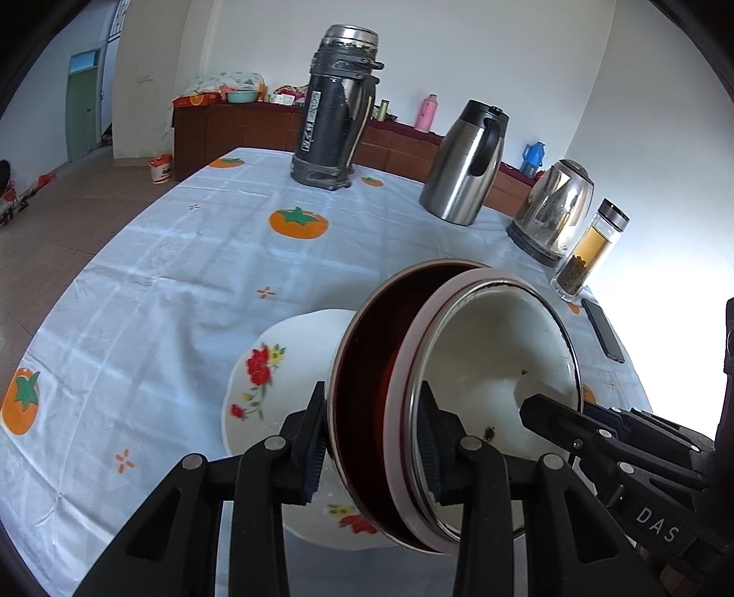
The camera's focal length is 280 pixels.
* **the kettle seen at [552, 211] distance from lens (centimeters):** 50.0
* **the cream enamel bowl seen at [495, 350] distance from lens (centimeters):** 13.4
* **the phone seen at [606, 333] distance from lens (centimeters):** 42.3
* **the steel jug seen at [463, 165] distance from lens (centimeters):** 46.0
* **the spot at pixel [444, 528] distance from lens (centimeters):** 7.2
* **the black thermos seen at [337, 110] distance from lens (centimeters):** 39.4
